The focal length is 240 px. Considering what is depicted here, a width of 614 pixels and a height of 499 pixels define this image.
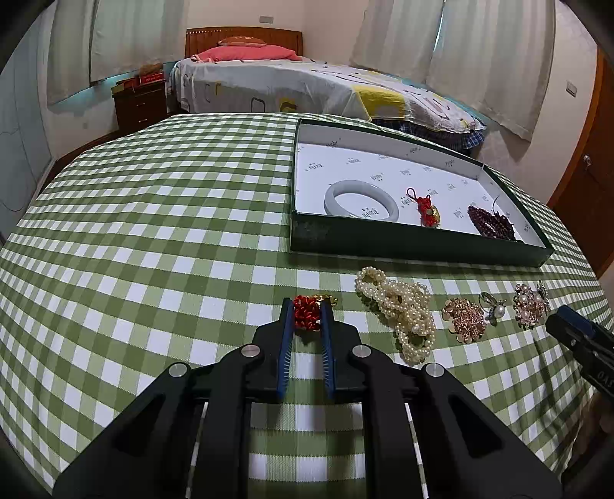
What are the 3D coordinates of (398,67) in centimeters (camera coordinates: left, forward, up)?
(-72.5, 136.5, 142.7)

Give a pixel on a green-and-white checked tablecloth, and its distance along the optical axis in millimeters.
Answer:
[153, 230], 161 millimeters

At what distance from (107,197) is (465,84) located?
6.212 ft

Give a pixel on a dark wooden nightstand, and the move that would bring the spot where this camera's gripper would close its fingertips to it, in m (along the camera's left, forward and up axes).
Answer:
(140, 103), offset (1.301, 1.106, 1.162)

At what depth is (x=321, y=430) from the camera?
88 millimetres

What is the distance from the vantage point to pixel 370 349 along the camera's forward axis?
0.250ft

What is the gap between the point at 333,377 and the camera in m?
0.066

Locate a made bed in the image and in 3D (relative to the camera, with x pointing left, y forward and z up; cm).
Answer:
(307, 82), at (0.1, 52.6, 44.6)

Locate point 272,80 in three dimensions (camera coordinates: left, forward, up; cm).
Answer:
(11.1, 61.3, 53.5)

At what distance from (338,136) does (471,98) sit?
62.18 inches

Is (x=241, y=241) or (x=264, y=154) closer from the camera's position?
(x=241, y=241)

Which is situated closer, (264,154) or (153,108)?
(264,154)

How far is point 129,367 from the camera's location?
90mm

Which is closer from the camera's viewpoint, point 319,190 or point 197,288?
point 197,288

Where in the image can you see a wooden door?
(587, 184)

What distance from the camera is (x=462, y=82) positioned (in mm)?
1063

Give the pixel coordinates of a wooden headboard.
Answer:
(206,41)

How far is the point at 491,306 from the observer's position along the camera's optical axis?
0.150m

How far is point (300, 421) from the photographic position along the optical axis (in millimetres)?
91

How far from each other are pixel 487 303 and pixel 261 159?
27.1 centimetres

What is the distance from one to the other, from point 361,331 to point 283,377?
74 millimetres

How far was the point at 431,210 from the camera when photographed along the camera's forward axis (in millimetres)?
209
